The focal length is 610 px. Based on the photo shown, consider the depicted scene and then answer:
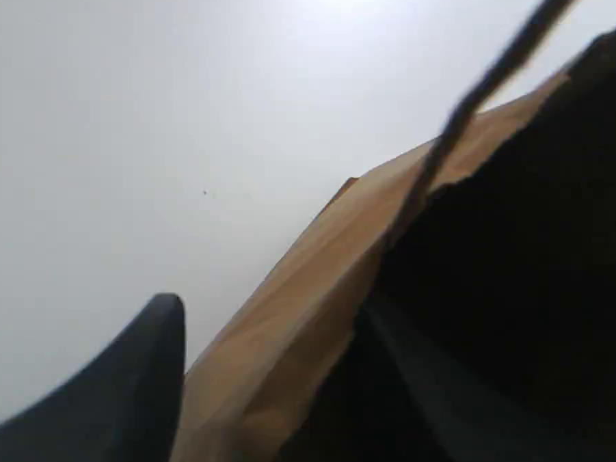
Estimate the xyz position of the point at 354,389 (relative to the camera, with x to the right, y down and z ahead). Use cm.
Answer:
(0.8, 2.7, 10.8)

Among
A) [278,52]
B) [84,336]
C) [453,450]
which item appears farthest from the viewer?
[278,52]

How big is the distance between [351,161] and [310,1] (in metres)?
0.12

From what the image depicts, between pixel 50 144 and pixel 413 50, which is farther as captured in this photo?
pixel 413 50

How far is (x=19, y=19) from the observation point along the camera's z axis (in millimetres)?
378

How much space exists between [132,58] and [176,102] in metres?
0.04

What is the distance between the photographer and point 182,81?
401 millimetres

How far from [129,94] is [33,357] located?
0.558ft

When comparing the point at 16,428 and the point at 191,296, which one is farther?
the point at 191,296

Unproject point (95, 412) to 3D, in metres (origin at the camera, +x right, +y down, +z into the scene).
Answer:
(-0.025, 0.022, 0.074)

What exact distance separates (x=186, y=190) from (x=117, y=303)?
0.08 metres

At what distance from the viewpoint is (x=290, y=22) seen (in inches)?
17.12

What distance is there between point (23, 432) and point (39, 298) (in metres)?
0.30

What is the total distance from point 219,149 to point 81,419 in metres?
0.34

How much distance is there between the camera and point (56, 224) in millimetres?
357

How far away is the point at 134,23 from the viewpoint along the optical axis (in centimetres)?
40.0

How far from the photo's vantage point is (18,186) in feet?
1.17

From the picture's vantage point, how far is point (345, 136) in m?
0.42

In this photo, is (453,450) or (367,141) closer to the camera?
(453,450)

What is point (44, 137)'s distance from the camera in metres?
0.37

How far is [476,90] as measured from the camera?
1.525ft

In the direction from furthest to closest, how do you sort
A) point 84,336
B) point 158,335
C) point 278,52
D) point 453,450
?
point 278,52 > point 84,336 > point 158,335 > point 453,450

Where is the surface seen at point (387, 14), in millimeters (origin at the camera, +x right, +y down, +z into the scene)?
(59, -162, 459)
